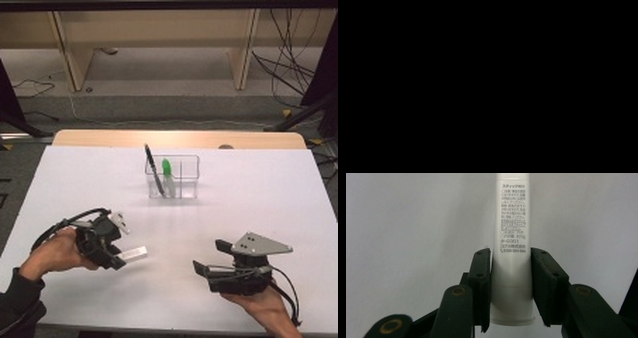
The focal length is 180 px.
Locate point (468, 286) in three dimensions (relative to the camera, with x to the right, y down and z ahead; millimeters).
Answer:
(-9, 12, 71)

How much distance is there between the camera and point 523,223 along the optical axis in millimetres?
79

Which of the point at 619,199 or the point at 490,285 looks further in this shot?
the point at 619,199

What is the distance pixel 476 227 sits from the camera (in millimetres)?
148

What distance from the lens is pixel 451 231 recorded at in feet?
0.481

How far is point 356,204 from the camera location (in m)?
0.141

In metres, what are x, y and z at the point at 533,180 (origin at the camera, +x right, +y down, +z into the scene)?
(0.036, -0.066, 0.152)

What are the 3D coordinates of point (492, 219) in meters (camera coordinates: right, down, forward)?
(0.001, -0.031, 0.150)

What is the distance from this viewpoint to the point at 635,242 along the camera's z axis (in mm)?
160

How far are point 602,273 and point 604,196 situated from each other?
71 mm

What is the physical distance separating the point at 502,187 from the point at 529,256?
35 mm

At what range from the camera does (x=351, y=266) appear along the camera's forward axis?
0.461 ft

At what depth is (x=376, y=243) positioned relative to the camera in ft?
0.466

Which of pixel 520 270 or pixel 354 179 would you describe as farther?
pixel 354 179

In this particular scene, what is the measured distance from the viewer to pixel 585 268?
15.6 centimetres

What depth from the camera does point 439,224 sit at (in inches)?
5.74

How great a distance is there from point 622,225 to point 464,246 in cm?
14.6

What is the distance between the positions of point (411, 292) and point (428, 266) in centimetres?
2.4

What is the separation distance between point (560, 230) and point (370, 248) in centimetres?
16.0
